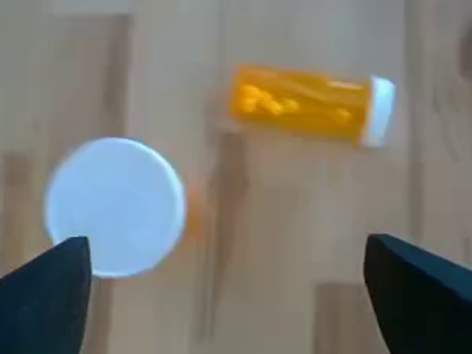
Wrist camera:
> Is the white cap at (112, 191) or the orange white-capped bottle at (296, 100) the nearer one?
The white cap
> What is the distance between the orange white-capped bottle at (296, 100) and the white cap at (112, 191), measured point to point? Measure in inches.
3.7 in
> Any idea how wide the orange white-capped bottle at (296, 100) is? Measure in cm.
2.6 cm
